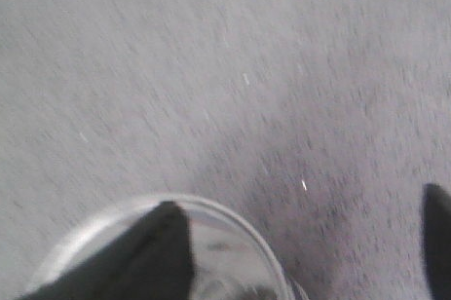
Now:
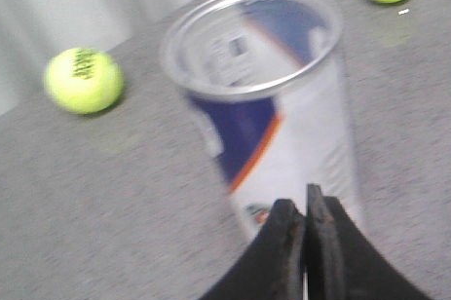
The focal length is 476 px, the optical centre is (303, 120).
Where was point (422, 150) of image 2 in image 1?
[358, 160]
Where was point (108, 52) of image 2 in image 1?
out of view
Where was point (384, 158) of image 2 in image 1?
[317, 176]
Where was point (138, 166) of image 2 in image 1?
[17, 219]
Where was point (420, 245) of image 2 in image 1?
[368, 290]
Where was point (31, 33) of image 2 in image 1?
out of view
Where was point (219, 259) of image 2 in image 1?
out of view
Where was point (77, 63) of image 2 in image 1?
out of view
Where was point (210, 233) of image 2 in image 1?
out of view
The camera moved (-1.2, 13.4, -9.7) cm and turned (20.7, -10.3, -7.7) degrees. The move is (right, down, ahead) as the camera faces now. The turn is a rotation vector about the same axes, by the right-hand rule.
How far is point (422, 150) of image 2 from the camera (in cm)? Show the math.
Same point in image 1: (358, 160)
Lens distortion: small
Without the rotation = (358, 160) rotated by (-20.7, 10.3, 7.7) degrees = (440, 368)
Shift in y = 368 - 150 = 218 px
Pixels from centre = 368 - 120 = 248 px
Depth = (focal length · move down - pixels from centre · move ahead) / shift = (476 · 13.4 - 248 · (-9.7)) / 218 = (6378.4 - (-2405.6)) / 218 = 8784 / 218 = 40.3 cm
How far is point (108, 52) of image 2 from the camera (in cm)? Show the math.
Same point in image 1: out of view, so can't triangulate
Depth by eye ≈ 58.7 cm
